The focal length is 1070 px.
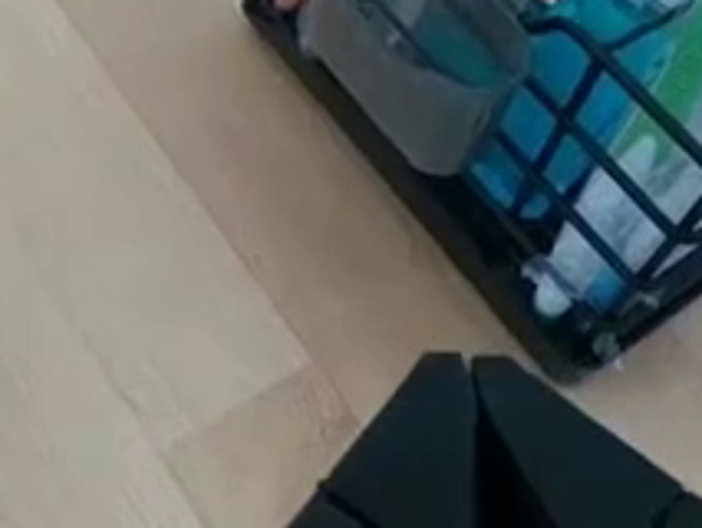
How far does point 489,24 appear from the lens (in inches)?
9.22

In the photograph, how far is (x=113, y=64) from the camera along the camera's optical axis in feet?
1.047

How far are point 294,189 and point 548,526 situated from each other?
239 mm

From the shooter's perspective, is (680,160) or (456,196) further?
(456,196)

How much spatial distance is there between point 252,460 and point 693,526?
206 mm

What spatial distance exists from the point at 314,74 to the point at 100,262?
0.086m

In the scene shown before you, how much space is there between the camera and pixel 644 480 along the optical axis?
7.7 centimetres

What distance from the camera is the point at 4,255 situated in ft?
0.930

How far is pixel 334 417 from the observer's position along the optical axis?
0.277 meters

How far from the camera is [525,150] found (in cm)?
25.9

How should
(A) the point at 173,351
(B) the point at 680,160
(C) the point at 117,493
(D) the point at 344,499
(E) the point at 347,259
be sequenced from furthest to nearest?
(E) the point at 347,259 → (A) the point at 173,351 → (C) the point at 117,493 → (B) the point at 680,160 → (D) the point at 344,499

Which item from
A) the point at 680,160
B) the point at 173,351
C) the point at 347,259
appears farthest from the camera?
the point at 347,259

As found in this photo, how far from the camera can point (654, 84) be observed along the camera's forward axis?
236mm

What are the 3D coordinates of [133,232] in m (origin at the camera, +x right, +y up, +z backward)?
(-0.059, 0.009, -0.293)

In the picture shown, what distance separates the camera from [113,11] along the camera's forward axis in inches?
12.95

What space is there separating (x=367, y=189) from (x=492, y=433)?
229 millimetres

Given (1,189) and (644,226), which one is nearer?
(644,226)

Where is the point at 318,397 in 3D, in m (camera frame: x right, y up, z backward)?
(-0.008, -0.034, -0.279)

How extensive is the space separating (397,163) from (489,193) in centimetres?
3.7

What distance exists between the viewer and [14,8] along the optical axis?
0.323m

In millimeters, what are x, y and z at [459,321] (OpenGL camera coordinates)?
(30, -16, -296)

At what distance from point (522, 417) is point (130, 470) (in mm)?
190

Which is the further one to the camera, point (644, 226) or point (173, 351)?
point (173, 351)
